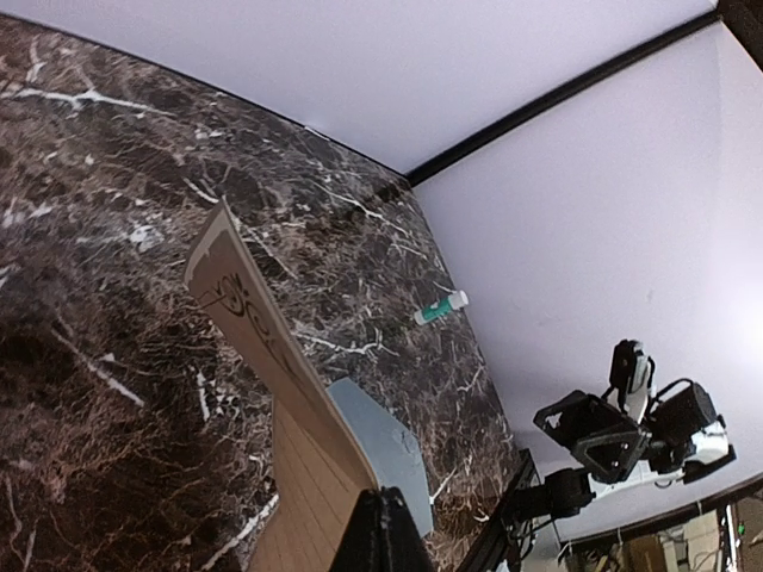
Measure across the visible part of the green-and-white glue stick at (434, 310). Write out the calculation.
Actual size ≈ 9.4 cm
Endpoints: (415, 320), (466, 295)
Size in pixels = √((466 − 415)² + (320 − 295)²) = 57 px
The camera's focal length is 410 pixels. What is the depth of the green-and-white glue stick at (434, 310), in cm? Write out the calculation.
Depth = focal length × actual size ÷ size in pixels = 410 × 9.4 ÷ 57 = 67.6 cm
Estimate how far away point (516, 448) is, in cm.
80.6
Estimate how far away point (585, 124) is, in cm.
81.0
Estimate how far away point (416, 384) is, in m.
0.578
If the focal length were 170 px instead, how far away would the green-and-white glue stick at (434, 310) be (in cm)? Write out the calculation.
Depth = focal length × actual size ÷ size in pixels = 170 × 9.4 ÷ 57 = 28.0 cm
